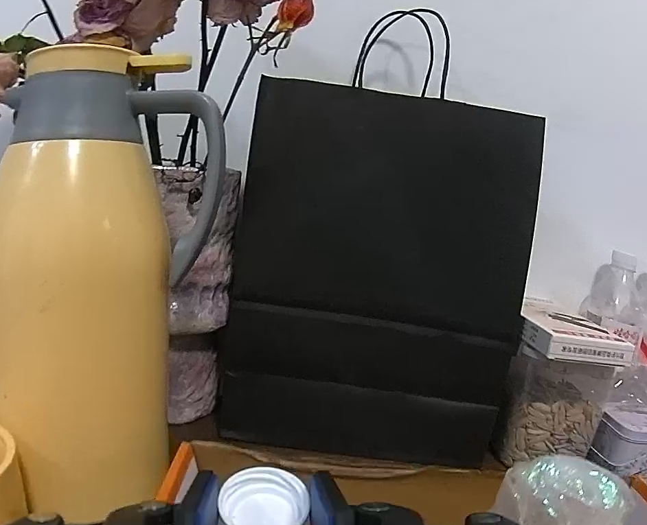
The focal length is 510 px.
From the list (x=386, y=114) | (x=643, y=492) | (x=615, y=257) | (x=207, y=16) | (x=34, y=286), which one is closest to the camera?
(x=34, y=286)

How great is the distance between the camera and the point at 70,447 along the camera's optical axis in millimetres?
273

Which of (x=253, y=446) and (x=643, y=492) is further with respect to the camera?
(x=253, y=446)

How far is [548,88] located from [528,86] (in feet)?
0.084

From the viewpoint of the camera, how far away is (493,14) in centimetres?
51.3

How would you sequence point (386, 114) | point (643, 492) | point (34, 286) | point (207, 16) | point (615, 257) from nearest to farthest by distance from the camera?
point (34, 286) < point (643, 492) < point (207, 16) < point (386, 114) < point (615, 257)

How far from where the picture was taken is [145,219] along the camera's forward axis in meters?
0.306

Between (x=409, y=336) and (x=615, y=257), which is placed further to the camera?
(x=615, y=257)

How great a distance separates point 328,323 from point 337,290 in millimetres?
30

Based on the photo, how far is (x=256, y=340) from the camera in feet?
1.461

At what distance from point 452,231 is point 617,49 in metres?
0.364

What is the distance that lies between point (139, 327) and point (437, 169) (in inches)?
10.79

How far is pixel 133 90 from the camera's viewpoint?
0.301 m

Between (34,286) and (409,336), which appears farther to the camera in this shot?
(409,336)

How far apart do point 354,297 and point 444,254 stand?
0.087 meters

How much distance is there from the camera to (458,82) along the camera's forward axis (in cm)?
52.5

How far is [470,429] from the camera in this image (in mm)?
443

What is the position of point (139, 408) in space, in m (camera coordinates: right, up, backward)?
(-0.120, -0.094, -0.310)

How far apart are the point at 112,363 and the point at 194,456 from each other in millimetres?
77

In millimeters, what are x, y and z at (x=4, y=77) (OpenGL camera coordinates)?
(-230, 154, -314)

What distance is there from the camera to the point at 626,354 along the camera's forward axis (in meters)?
0.400

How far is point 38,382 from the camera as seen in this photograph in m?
0.266

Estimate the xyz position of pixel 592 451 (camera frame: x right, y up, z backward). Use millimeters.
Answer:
(295, -185, -467)
